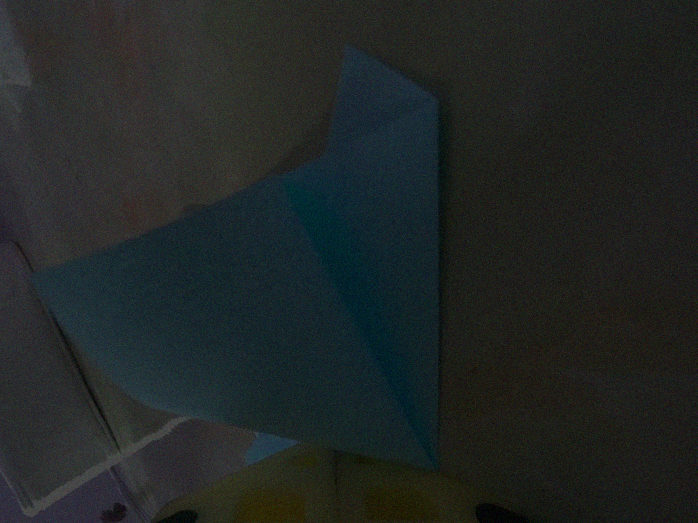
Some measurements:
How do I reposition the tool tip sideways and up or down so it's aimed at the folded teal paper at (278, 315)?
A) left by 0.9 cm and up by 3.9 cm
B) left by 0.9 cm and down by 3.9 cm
A
